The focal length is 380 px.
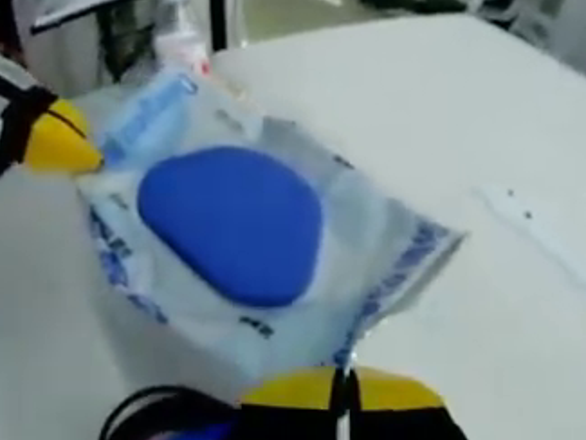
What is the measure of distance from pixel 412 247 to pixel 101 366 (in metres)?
0.23

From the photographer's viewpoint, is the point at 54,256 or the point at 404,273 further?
the point at 54,256

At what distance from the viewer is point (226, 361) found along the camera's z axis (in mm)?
140

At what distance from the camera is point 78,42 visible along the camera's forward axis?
1397mm

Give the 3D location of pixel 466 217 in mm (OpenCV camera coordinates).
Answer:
(166, -1, 341)

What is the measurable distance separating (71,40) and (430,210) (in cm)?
173.1

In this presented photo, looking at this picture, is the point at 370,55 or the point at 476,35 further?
the point at 476,35

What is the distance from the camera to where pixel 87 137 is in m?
0.20

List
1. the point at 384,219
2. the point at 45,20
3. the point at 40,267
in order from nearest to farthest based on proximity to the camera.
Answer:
the point at 384,219 < the point at 40,267 < the point at 45,20

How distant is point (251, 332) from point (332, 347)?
0.03 m

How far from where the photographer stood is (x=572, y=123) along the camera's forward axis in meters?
0.48

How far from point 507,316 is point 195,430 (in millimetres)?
245

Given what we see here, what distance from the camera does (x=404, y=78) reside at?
53.0 centimetres

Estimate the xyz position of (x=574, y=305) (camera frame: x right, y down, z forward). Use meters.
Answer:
(0.247, 0.082, 0.268)

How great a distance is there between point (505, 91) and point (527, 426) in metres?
0.52

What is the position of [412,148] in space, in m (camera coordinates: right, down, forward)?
(0.133, -0.080, 0.411)

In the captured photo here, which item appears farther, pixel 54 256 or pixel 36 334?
pixel 54 256

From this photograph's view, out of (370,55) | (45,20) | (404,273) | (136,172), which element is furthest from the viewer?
(370,55)

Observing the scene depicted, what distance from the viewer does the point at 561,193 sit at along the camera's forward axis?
36.5 centimetres

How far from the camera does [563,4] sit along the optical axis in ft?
2.47

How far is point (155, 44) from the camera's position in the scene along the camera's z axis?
0.34 meters

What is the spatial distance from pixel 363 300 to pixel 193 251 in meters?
0.08

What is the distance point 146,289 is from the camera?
166 mm
